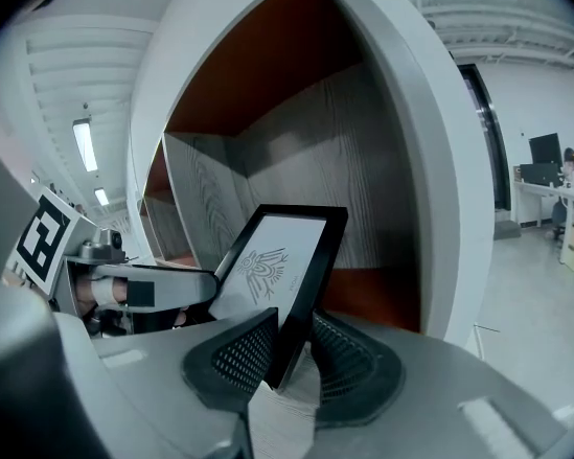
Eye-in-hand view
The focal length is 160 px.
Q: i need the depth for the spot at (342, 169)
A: 0.183 m, roughly.
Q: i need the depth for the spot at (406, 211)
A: 0.151 m, roughly.
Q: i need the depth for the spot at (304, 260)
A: 0.129 m, roughly.
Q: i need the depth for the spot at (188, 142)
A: 0.203 m, roughly.
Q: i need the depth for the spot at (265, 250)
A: 0.149 m, roughly.
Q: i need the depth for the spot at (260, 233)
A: 0.161 m, roughly.
